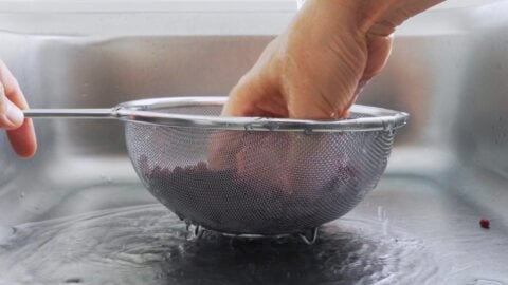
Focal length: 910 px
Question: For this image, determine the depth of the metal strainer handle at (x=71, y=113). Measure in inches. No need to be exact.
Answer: 25 in

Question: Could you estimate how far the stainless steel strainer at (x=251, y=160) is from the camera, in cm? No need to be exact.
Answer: 63 cm

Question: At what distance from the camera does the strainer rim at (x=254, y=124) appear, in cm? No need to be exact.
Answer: 61 cm

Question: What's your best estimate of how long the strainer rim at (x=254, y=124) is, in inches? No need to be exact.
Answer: 8 in

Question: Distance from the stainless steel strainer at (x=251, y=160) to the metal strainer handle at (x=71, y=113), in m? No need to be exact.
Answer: 0.13 m

